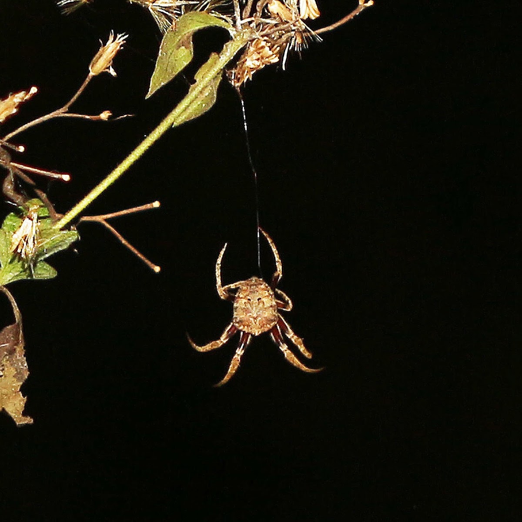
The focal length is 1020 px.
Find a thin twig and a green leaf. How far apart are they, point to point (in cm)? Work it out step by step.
Thin twig: pixel (118, 235), depth ≈ 17.1 cm
Green leaf: pixel (180, 46), depth ≈ 16.9 cm
Difference across the image ≈ 3.3 cm
Depth difference = 17.1 - 16.9 = 0.2 cm
Total distance = sqrt(difference across the image^2 + depth difference^2) = sqrt(3.3^2 + 0.2^2) = 3.3 cm
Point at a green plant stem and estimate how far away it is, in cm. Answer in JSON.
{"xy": [162, 127], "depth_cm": 16.6}
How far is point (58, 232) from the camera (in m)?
0.174
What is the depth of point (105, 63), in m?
0.170
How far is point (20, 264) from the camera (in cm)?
17.5
